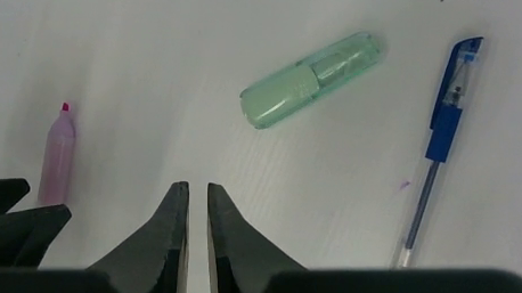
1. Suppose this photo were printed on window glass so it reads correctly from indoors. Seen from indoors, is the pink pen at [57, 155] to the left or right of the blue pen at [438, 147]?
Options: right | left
left
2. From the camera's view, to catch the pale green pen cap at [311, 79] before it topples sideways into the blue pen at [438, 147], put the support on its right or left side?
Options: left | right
right
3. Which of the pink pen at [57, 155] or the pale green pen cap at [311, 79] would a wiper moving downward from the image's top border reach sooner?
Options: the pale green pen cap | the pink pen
the pale green pen cap
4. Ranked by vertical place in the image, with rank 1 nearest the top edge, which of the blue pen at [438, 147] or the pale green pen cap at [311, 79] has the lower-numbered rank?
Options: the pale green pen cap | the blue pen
the pale green pen cap
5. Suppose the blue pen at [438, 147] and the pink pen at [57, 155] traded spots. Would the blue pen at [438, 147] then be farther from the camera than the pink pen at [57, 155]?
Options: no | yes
yes
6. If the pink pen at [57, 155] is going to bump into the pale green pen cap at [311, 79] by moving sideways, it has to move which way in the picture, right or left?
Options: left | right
right
